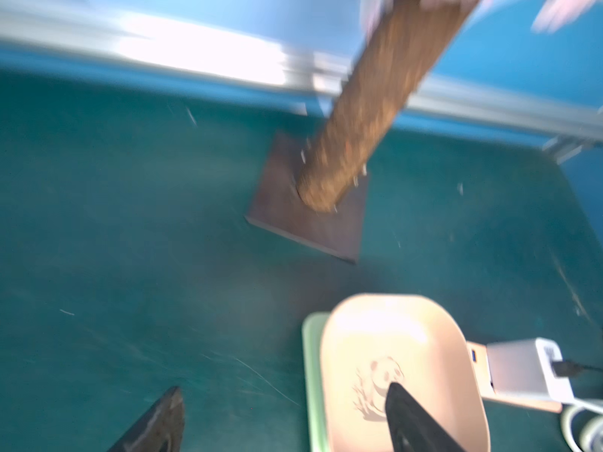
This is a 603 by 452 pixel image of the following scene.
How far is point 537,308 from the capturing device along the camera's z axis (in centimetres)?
37.1

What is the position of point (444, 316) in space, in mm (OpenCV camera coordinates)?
(130, 79, 237)

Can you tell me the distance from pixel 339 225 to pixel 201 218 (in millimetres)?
164

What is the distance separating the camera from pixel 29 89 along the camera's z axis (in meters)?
0.271

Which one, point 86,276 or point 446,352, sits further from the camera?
point 446,352

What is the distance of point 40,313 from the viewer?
0.195m

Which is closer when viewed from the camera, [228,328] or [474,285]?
[228,328]

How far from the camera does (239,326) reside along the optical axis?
0.240 metres

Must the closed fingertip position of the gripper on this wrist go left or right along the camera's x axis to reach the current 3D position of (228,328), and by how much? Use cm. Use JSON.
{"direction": "left", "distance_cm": 6.5}

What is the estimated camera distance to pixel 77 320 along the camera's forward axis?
0.201 meters

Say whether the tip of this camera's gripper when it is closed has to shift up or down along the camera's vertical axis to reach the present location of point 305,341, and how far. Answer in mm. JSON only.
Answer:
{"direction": "down", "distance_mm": 51}

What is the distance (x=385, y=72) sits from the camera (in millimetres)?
180

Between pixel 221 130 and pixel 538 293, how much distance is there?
0.491 metres

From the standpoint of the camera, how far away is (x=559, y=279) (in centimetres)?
40.9

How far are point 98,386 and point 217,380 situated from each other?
0.314ft

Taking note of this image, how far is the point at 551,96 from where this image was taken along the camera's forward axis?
0.447m

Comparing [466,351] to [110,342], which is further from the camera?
[466,351]

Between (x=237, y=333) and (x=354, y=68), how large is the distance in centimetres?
23.2

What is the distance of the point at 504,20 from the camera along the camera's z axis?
34.0 cm

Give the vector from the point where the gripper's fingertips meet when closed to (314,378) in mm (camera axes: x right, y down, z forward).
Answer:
(18, 77, 139)

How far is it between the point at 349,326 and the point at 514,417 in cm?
23.5

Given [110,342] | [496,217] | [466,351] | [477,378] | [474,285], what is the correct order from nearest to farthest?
1. [110,342]
2. [466,351]
3. [477,378]
4. [474,285]
5. [496,217]

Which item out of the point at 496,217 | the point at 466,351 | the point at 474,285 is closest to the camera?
the point at 466,351

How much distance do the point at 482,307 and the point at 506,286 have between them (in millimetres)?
59

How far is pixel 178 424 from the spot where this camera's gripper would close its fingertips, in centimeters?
3.7

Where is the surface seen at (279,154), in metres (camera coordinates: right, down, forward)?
(-0.031, -0.085, 0.337)

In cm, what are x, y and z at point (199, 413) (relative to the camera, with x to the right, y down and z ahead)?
(-8.9, 15.2, 20.2)
